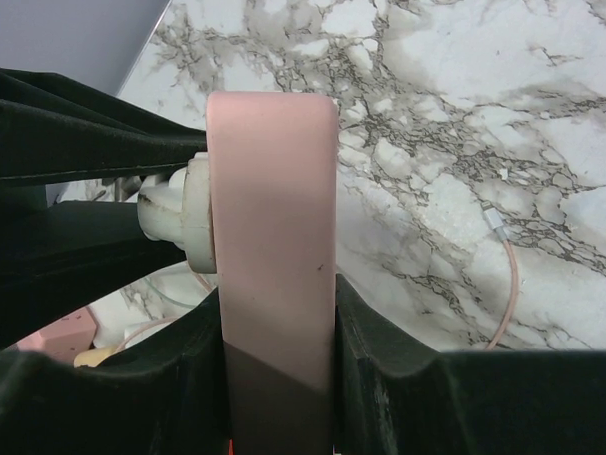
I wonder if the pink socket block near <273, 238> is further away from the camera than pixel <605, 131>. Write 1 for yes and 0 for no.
0
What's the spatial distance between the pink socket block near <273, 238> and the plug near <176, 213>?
Around 1.0 in
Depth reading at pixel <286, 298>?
Around 3.5 in
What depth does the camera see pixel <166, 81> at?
Around 18.9 in
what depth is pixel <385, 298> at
Around 11.9 in
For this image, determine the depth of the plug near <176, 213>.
Around 3.7 in
